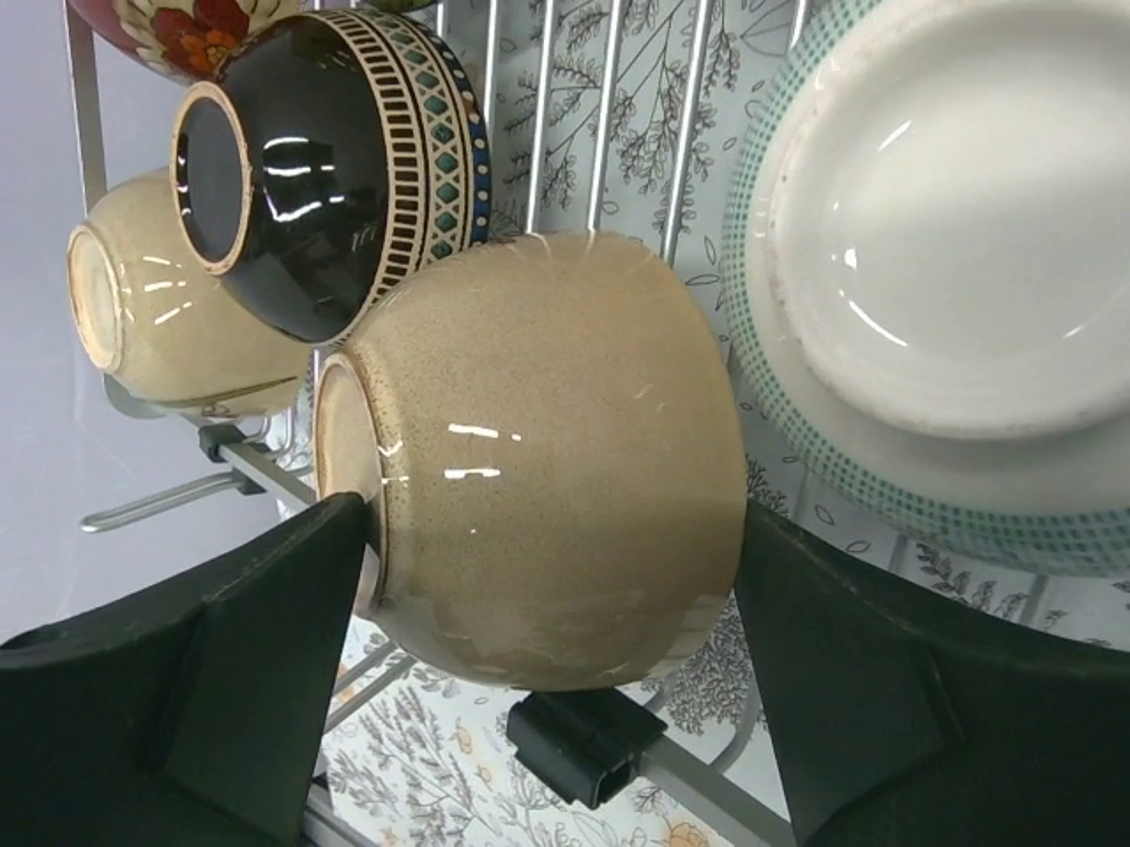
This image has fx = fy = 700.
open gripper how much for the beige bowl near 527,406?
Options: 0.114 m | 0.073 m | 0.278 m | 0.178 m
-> 0.073 m
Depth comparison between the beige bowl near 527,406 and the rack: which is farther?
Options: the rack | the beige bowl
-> the rack
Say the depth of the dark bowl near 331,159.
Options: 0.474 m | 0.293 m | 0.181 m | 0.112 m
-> 0.181 m
